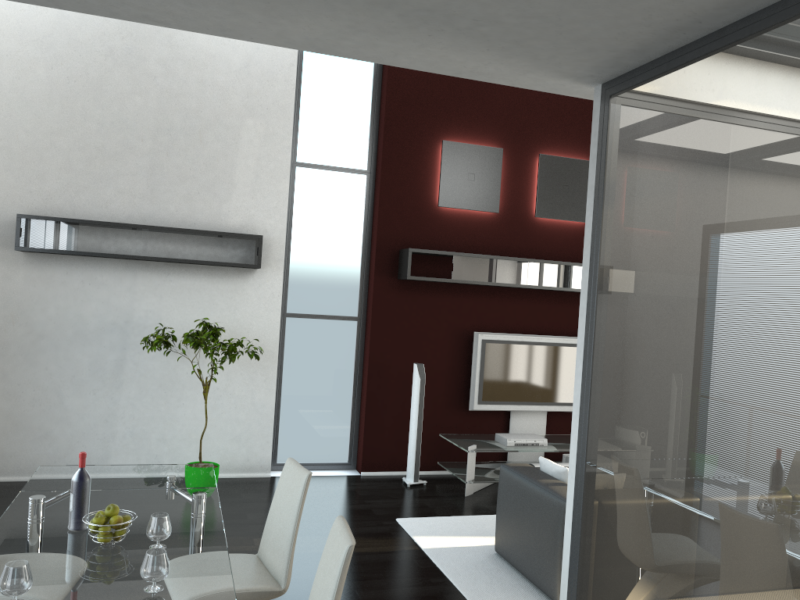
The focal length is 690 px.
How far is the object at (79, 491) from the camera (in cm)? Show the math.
Endpoints: (83, 451), (77, 531)
Actual span ≈ 33.8 cm
Apparent span = √((83 − 77)² + (531 − 451)²) = 80 px
Depth = focal length × actual span / apparent span = 690 × 33.8 / 80 = 291.5 cm
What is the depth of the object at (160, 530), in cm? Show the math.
Endpoints: (158, 512), (158, 547)
Actual span ≈ 14.2 cm
Apparent span = 547 − 512 = 35 px
Depth = focal length × actual span / apparent span = 690 × 14.2 / 35 = 279.9 cm
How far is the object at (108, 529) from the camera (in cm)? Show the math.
Endpoints: (82, 521), (136, 518)
Actual span ≈ 21.8 cm
Apparent span = √((136 − 82)² + (521 − 518)²) = 54 px
Depth = focal length × actual span / apparent span = 690 × 21.8 / 54 = 278.6 cm
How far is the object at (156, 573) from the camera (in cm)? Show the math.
Endpoints: (161, 547), (147, 592)
Actual span ≈ 16.9 cm
Apparent span = √((161 − 147)² + (592 − 547)²) = 47 px
Depth = focal length × actual span / apparent span = 690 × 16.9 / 47 = 248.1 cm
